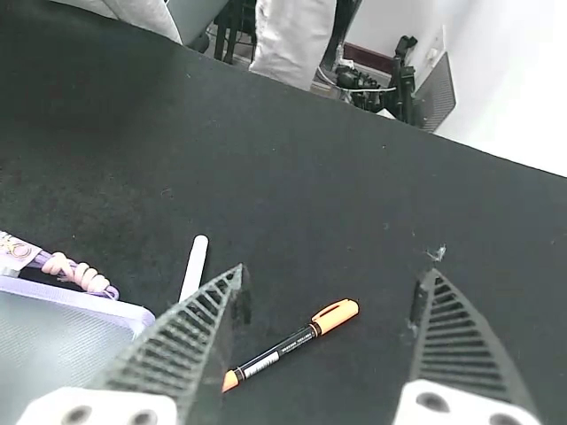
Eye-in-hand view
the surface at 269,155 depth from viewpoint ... 40.6 centimetres
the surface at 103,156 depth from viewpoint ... 36.2 centimetres
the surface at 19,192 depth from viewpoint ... 32.8 centimetres
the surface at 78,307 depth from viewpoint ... 28.5 centimetres
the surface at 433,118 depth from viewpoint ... 124.3 centimetres
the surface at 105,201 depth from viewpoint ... 34.0 centimetres
